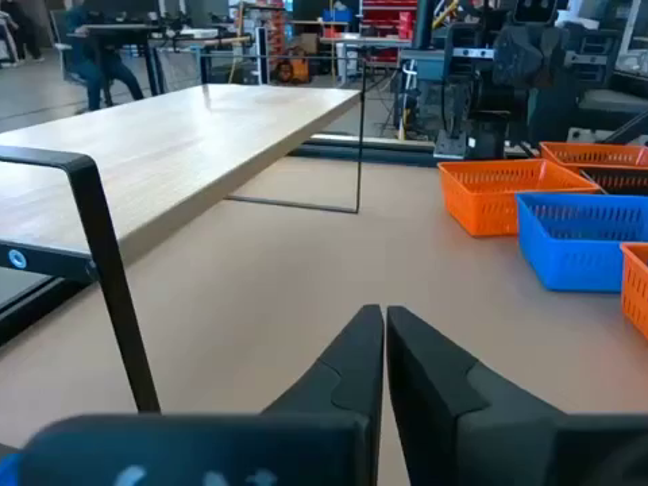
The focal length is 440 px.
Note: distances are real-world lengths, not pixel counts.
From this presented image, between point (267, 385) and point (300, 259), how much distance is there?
5.37 inches

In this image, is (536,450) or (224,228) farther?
(224,228)

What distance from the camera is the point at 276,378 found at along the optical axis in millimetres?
274

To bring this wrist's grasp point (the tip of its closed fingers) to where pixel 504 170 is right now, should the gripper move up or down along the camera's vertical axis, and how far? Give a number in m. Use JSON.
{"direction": "up", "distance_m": 0.109}

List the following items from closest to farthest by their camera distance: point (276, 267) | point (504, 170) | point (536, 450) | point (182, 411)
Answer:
point (536, 450)
point (182, 411)
point (276, 267)
point (504, 170)

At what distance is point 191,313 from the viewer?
0.330 m

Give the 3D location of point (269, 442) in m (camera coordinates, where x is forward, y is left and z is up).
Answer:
(0.035, 0.004, -0.016)

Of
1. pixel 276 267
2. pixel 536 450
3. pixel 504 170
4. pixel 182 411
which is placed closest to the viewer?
pixel 536 450

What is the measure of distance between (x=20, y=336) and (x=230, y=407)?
0.175 meters

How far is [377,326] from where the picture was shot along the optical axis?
0.091 m

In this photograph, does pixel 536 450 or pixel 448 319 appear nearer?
pixel 536 450

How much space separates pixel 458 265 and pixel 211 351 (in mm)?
208

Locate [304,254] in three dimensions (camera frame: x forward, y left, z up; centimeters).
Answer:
(39.0, 1.7, -1.0)

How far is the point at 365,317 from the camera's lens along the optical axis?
0.095 meters

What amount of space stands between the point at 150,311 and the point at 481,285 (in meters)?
0.256

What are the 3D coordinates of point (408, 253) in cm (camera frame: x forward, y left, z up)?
(38.5, -7.5, -0.9)

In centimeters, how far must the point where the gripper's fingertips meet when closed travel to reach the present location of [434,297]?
23.5

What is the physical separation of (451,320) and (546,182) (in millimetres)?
306

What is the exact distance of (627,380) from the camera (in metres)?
0.256

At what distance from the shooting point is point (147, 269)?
14.98 inches

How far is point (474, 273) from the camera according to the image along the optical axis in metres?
0.355

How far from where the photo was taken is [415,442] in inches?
3.03

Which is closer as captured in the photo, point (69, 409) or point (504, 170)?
point (69, 409)

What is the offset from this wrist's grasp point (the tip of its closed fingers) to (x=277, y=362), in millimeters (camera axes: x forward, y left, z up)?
(177, 46, -58)

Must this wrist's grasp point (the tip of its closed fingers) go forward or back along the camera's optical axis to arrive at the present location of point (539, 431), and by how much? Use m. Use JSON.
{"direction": "back", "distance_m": 0.072}

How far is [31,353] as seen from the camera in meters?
0.303

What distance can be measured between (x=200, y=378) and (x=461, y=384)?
0.798 feet
